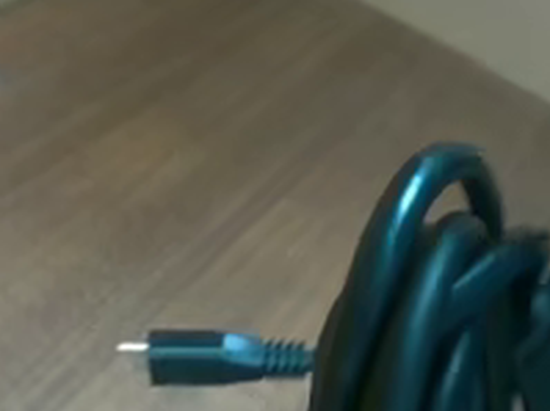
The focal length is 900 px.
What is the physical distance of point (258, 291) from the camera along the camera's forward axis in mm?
547

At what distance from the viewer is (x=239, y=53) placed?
2.432 ft

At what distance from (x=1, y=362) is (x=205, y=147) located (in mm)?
234

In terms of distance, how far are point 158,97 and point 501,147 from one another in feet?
0.948

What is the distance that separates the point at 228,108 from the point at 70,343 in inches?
10.19

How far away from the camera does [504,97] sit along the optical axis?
2.679 ft

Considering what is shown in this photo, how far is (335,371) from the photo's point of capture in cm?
10.0

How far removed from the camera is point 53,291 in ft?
1.655

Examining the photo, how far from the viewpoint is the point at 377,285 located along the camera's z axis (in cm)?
10.4

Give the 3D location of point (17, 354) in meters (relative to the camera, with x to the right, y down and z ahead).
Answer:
(-0.131, 0.077, 0.466)

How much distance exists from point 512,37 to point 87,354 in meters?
0.522

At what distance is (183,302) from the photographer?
52.4 cm

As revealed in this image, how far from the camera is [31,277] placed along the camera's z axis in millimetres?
507

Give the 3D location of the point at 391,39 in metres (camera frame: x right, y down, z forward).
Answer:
(0.108, -0.150, 0.834)

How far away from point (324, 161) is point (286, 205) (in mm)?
67

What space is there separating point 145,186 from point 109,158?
0.032 metres

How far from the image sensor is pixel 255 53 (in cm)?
74.8

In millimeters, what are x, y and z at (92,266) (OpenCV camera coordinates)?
(-104, 36, 525)
